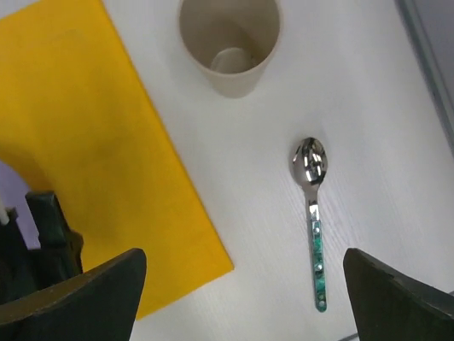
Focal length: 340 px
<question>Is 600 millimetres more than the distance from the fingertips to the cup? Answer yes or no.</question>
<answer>Yes</answer>
